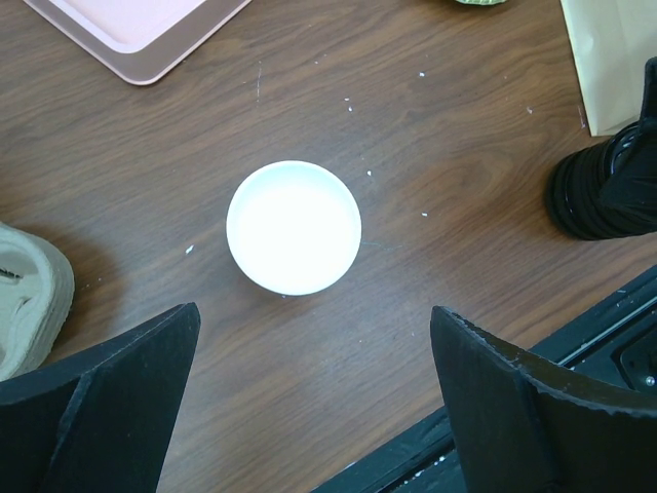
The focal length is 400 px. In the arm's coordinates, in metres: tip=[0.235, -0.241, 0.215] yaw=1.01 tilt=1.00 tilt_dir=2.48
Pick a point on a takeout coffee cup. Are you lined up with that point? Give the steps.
Takeout coffee cup: pixel (294, 227)
Spot straight below the gripper: (285, 311)
Gap right in the image: about 0.000 m
Gap up in the image: about 0.055 m
Image right, in the arm's axes = (cos(yaw), sin(yaw)) = (cos(1.01), sin(1.01)) = (0.532, 0.847)
Image up, in the arm's axes = (-sin(yaw), cos(yaw)) = (-0.847, 0.532)
Move = gap right * image right + gap up * image up = 0.000 * (0.532, 0.847) + 0.055 * (-0.847, 0.532) = (-0.047, 0.029) m
New position = tip + move = (0.235, -0.241) + (-0.047, 0.029) = (0.188, -0.212) m
Length of the move = sqrt((-0.047)^2 + 0.029^2) = 0.055 m
Lined up (within 0.02 m)? 0.055 >= 0.02, so no
